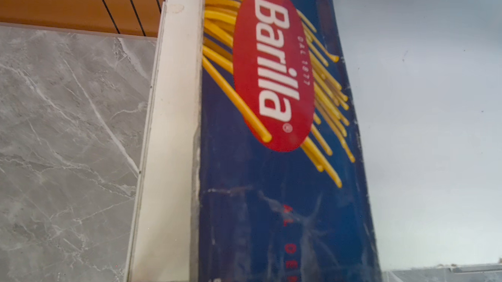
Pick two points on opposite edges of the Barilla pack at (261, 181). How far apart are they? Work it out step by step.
Real span ≈ 6.1 cm
Edges: (199, 181), (365, 181)
Span in pixels = 365 - 199 = 166 px
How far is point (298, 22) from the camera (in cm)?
11.7
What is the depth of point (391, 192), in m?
0.134
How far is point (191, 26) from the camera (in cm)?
16.1
